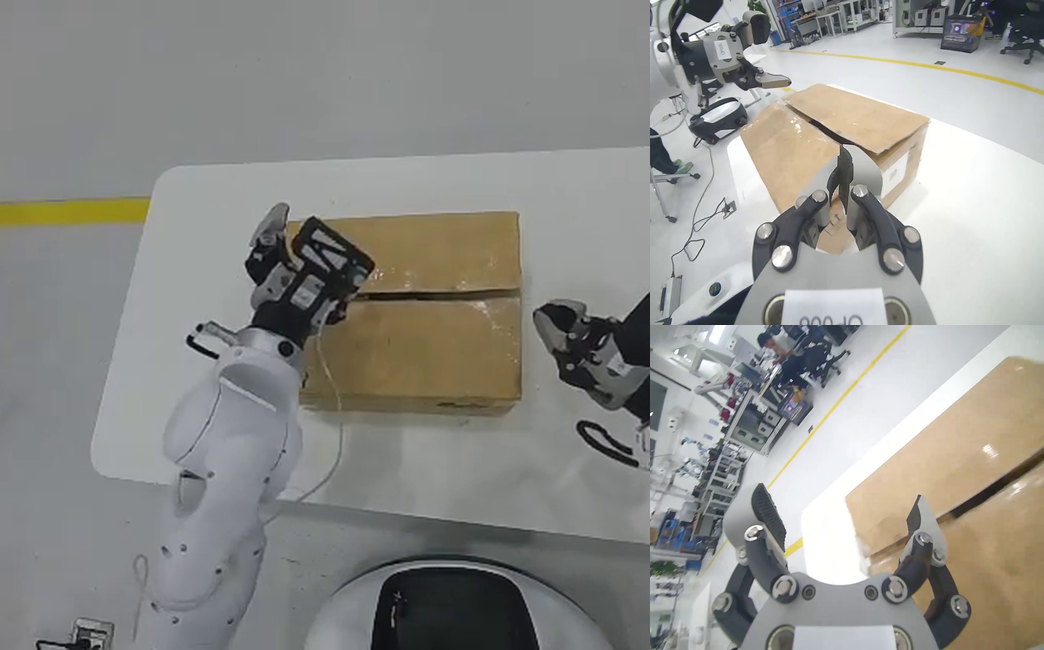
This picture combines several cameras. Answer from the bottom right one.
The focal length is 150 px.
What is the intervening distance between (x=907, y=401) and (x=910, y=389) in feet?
0.44

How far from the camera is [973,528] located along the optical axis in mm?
140

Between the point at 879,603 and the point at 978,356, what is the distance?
1.935ft

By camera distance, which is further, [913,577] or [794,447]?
[794,447]

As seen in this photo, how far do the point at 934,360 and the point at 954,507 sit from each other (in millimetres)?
1641

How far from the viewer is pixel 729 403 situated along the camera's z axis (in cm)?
298.3

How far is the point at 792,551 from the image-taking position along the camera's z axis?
1.60 m

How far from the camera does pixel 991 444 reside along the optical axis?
0.15m

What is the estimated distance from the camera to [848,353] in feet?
7.19

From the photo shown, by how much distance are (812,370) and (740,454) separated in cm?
371.4

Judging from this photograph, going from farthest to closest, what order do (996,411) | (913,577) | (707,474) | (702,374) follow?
(702,374)
(707,474)
(996,411)
(913,577)

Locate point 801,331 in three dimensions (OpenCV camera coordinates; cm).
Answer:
(-70.7, -272.2, 234.7)

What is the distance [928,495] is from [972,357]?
1.50 meters

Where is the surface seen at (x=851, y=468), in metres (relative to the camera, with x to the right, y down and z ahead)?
(0.034, -0.074, 0.529)

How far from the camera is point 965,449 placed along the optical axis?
16.7 centimetres

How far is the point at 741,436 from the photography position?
9.537 feet

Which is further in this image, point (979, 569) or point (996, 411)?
point (996, 411)

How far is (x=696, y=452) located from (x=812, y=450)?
450.7 centimetres

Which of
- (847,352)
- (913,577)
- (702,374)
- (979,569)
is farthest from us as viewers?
(702,374)

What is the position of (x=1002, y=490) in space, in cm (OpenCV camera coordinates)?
(15.8, 0.1, 13.4)

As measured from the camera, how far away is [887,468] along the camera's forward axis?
23.6 centimetres

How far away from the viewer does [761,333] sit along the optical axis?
2.20 metres

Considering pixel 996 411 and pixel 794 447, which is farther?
pixel 794 447
